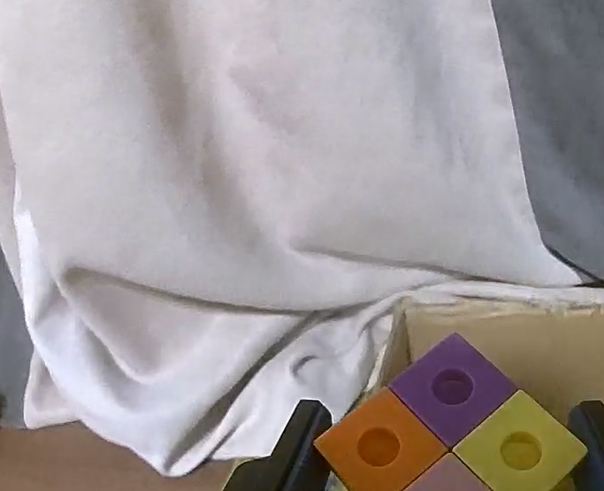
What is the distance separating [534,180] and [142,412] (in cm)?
36.0

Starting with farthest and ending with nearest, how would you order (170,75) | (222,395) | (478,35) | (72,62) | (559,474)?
(222,395), (478,35), (170,75), (72,62), (559,474)

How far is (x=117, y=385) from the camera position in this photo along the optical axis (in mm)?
394

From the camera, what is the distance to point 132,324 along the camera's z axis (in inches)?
15.79

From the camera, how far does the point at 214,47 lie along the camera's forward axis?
0.367 meters

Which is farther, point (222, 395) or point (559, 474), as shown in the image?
point (222, 395)

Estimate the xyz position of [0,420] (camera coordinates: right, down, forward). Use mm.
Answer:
(-362, 187, 539)

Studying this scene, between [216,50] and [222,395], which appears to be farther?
[222,395]

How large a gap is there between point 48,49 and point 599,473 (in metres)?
0.342

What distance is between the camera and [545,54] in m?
0.349

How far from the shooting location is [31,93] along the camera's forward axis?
0.996 ft

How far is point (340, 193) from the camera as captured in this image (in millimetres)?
387

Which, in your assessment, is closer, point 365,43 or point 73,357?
point 365,43

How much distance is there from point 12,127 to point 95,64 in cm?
7.0

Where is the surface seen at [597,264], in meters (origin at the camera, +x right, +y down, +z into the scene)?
(0.250, 0.015, 0.416)

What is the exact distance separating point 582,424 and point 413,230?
1.005ft

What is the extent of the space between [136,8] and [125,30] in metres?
0.018

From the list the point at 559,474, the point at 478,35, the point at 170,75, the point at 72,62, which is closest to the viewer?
the point at 559,474

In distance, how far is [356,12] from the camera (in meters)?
0.313

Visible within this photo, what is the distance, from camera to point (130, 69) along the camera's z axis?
31.1cm

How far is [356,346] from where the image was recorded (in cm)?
46.5

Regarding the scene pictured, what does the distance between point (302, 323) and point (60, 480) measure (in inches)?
11.00

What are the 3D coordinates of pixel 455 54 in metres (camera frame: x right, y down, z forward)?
(0.110, -0.146, 0.383)
